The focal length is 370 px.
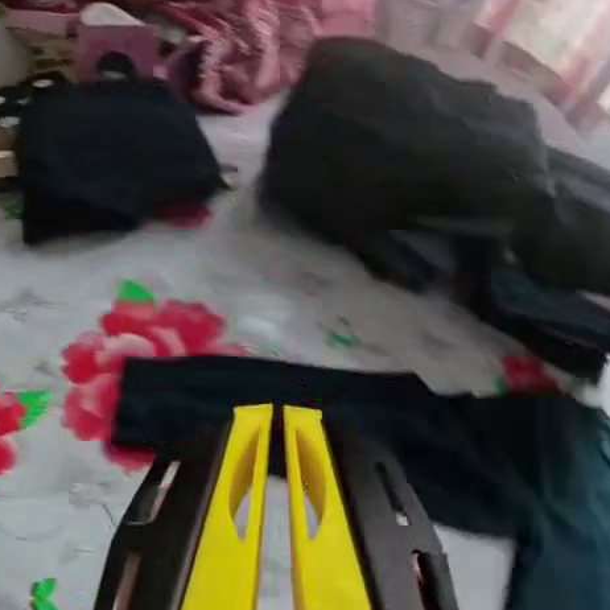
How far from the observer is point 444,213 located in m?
0.46

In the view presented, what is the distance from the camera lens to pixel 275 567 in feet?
0.81

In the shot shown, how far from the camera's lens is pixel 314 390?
1.237 ft

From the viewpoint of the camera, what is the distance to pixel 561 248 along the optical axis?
40.9 cm

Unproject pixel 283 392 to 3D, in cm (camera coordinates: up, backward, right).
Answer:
(-8.6, -36.3, -2.2)

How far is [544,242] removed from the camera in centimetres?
41.6

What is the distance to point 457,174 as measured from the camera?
424mm

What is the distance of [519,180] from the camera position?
0.41m

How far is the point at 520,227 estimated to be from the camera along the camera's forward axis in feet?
1.39

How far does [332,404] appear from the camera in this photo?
36.7 cm
